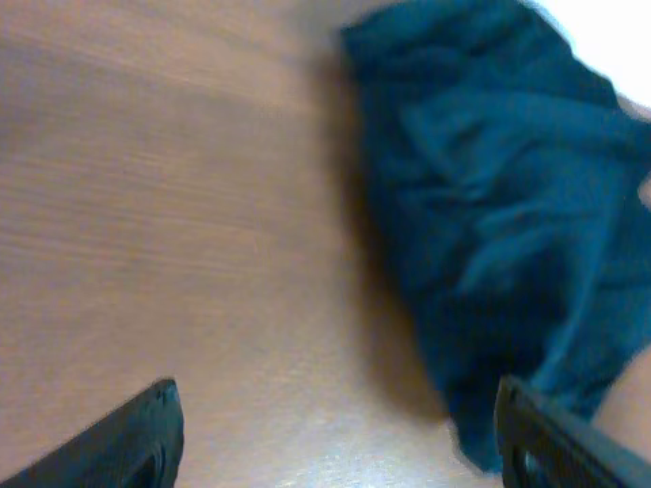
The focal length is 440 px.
Tell me if the point at (38, 54) is beyond 11 cm from the camera.
A: No
B: Yes
B
Which of the point at (301, 270) and the point at (530, 464) is at the front, depth-wise?
A: the point at (530, 464)
B: the point at (301, 270)
A
depth from camera for the point at (269, 189)
A: 25.4 cm
B: 47.2 cm
C: 87.9 cm
D: 13.6 cm
A
